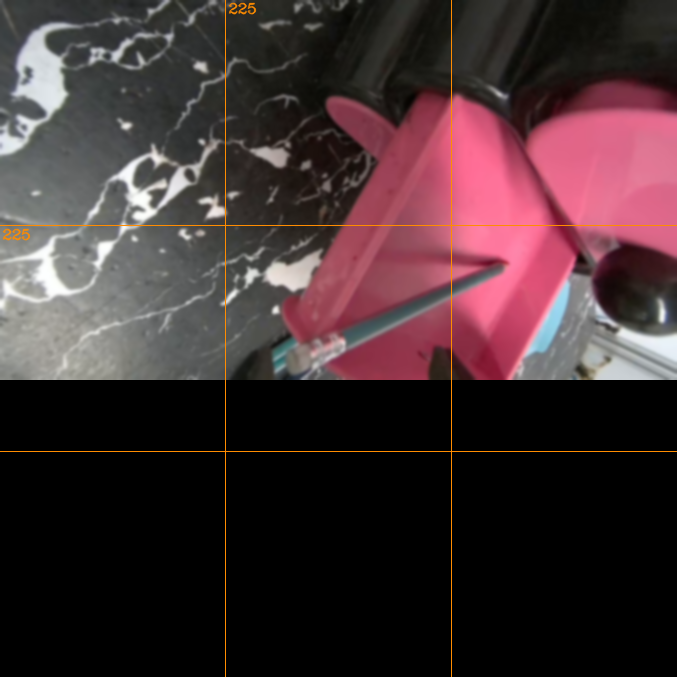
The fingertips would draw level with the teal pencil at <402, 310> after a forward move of 28 mm.
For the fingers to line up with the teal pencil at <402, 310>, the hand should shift 19 mm right.
